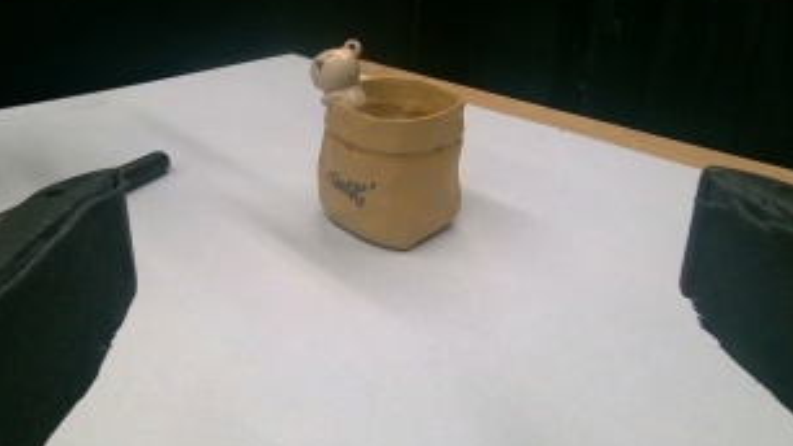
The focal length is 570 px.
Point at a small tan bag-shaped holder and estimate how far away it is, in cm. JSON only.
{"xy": [390, 141], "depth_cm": 28.3}
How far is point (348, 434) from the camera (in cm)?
20.0
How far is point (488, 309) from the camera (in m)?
0.262
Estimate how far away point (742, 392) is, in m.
0.214
